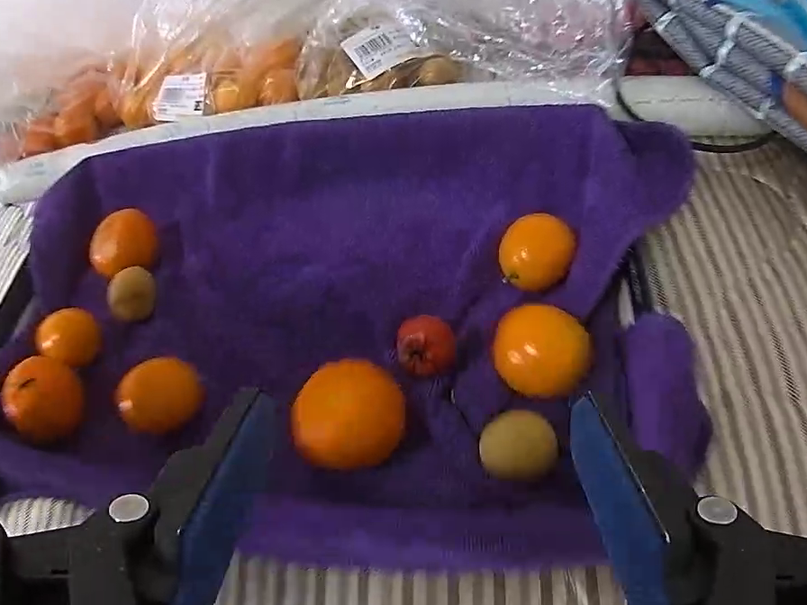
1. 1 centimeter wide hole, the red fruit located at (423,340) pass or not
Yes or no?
No
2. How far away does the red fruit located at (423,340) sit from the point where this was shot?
Looks like 208 millimeters.
